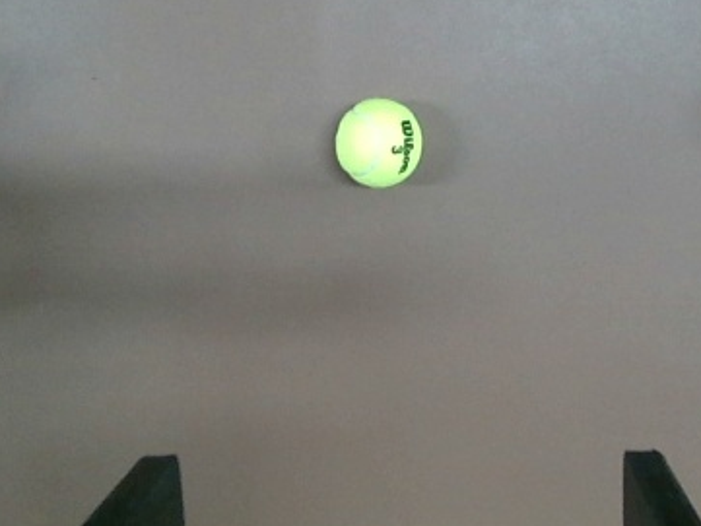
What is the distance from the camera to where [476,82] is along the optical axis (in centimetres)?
59.5

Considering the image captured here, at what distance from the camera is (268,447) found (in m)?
0.695

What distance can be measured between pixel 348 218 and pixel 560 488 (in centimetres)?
30.7

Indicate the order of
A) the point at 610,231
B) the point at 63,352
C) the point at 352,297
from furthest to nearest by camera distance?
the point at 63,352 → the point at 352,297 → the point at 610,231

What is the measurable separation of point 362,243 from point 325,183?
59 mm

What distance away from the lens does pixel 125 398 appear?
27.49 inches

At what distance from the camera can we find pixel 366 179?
576 mm

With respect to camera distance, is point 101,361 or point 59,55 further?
point 101,361

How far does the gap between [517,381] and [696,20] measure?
1.111 feet

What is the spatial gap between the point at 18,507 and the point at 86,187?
0.301m

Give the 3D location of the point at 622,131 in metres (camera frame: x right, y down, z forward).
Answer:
(0.223, -0.108, 0.589)

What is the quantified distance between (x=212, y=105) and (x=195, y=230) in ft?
0.346

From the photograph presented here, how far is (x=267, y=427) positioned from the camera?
0.690 m

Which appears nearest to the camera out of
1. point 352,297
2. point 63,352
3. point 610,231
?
point 610,231

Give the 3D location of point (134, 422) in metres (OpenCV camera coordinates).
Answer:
(-0.185, 0.137, 0.703)

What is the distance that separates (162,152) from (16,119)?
0.121 metres

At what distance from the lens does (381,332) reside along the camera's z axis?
2.153 ft

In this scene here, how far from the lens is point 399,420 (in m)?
0.674

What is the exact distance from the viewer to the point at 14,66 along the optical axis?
0.637 m

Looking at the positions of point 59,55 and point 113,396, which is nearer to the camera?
point 59,55

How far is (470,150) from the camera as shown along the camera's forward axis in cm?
60.9

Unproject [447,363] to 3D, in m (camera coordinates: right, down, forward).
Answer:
(0.085, 0.087, 0.656)

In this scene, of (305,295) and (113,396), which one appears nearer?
(305,295)
